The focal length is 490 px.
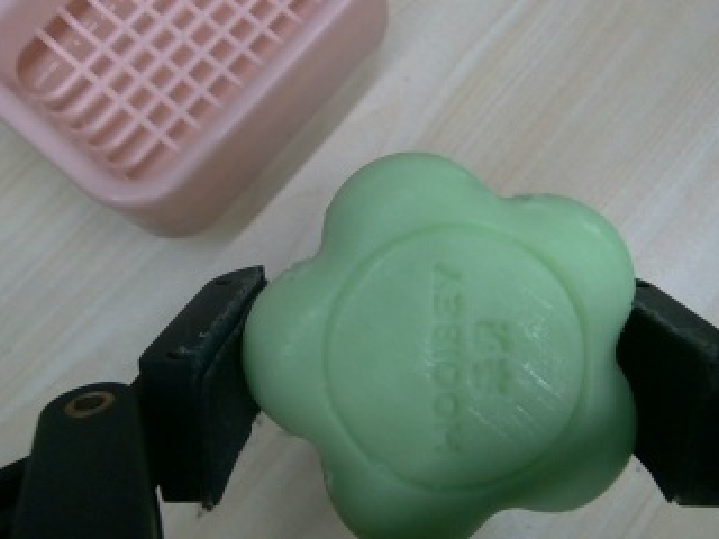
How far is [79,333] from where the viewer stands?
16.8 centimetres

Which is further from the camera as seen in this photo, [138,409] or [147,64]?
[147,64]

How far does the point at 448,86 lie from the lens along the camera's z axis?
0.18 metres

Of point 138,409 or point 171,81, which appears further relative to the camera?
point 171,81

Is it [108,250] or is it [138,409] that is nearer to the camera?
[138,409]

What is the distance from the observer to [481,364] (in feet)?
0.23

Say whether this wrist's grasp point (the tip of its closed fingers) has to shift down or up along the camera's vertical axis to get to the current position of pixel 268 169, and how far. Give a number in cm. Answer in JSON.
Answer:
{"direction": "up", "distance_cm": 4.3}

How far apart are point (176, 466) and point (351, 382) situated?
0.090ft

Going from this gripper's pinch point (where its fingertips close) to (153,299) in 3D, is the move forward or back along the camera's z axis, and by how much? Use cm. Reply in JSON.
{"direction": "forward", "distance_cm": 5.6}

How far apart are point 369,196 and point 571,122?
13.3 centimetres

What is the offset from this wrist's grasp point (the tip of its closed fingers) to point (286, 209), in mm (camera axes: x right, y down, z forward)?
(-40, -28, 59)

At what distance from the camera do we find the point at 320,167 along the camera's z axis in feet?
0.57

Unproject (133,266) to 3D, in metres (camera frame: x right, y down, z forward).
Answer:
(-0.077, -0.001, 0.170)

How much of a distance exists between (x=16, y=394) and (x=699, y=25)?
0.28m

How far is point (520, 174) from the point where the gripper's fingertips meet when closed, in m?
0.08

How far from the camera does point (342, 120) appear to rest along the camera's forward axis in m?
0.17

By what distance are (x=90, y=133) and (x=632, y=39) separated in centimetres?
19.5

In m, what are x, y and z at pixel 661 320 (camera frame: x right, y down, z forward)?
(0.048, 0.008, 0.074)

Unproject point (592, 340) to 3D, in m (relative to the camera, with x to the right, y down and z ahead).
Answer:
(0.035, 0.011, 0.072)

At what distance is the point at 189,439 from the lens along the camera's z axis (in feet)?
0.23

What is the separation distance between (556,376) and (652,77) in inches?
6.25

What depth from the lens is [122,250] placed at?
17.1 centimetres

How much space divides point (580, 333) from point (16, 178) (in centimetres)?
19.0

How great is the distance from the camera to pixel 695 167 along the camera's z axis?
0.558 feet

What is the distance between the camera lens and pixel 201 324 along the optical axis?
7.6cm
